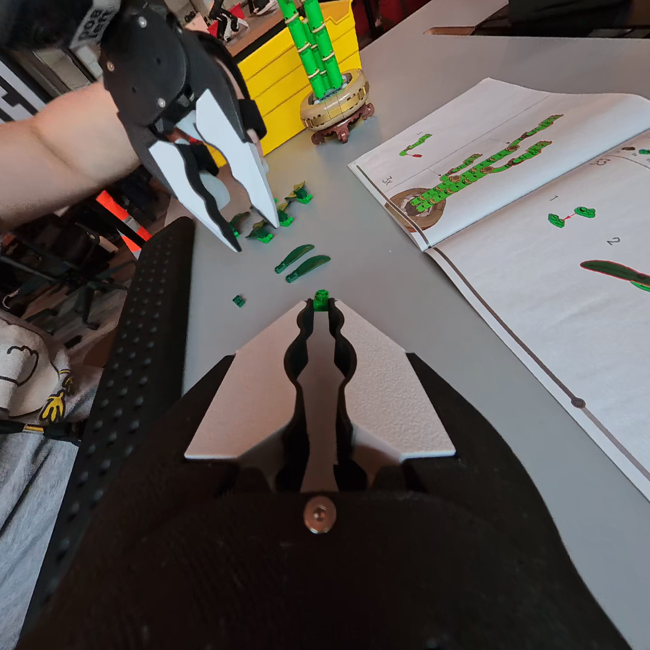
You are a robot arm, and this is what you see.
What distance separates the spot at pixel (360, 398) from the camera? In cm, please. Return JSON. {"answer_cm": 7.9}
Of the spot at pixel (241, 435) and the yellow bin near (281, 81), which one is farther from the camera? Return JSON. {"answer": "yellow bin near (281, 81)"}
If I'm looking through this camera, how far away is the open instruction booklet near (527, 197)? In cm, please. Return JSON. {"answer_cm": 19.8}
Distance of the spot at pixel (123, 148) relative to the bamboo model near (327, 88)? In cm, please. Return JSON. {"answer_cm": 26.7}
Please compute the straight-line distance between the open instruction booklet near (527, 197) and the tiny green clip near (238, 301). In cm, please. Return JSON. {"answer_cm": 26.0}
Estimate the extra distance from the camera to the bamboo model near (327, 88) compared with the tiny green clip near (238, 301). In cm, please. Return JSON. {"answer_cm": 8.4}
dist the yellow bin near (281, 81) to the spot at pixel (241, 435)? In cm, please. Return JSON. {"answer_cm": 53.5}
